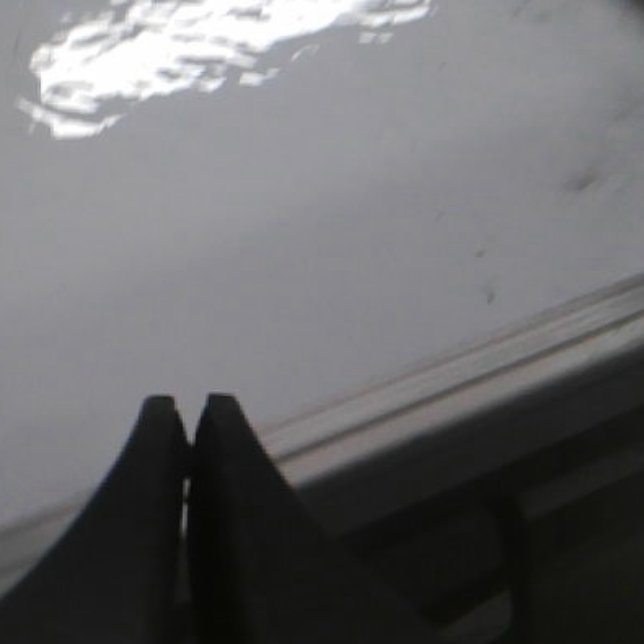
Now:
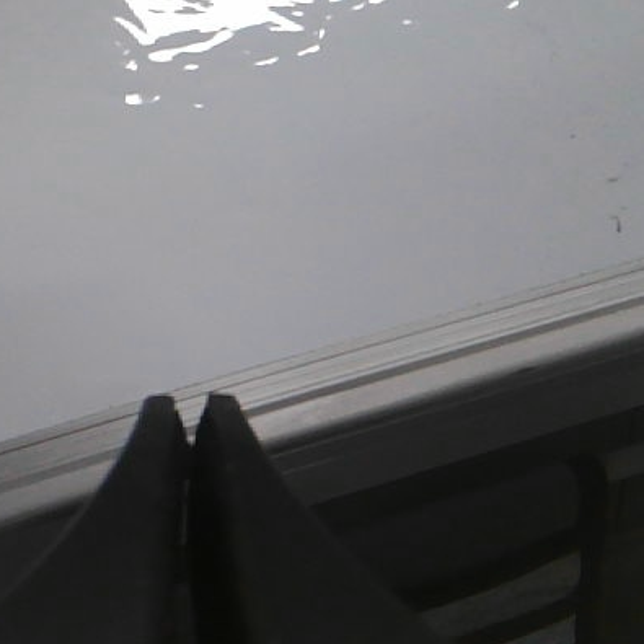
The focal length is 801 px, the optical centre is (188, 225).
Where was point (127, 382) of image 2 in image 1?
[40, 503]
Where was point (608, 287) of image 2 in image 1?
[487, 357]
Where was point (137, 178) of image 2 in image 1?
[35, 294]
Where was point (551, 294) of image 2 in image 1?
[436, 368]
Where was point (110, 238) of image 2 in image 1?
[12, 358]
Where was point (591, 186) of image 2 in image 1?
[461, 262]
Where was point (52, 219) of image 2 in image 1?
out of view
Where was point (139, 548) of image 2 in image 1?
on the gripper
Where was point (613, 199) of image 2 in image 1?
[482, 272]
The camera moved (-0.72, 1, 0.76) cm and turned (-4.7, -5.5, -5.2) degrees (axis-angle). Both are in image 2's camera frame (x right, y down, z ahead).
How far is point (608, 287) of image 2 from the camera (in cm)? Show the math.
Same point in image 1: (487, 357)
Lens distortion: small
Corrected for the turn = (487, 357) rotated by (4.7, 5.5, 5.2) degrees = (563, 325)
Parallax in x = 563 − 608 = -45 px
Pixels from centre = 563 − 188 = 375 px
Depth = (focal length × move right − pixels from centre × move ahead) / parallax = (801 × (-0.72) − 375 × 0.76) / (-45) = (-576.72 − 285) / (-45) = -861.72 / (-45) = 19.1 cm
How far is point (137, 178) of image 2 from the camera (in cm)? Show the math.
Same point in image 1: (35, 294)
Lens distortion: small
Corrected for the turn = (35, 294) rotated by (4.7, 5.5, 5.2) degrees = (111, 217)
Parallax in y = 217 − 178 = 39 px
Pixels from centre = 217 − 225 = -8 px
Depth = (focal length × move down − pixels from centre × move ahead) / parallax = (801 × 1 − (-8) × 0.76) / 39 = (801 − (-6.08)) / 39 = 807.08 / 39 = 20.7 cm
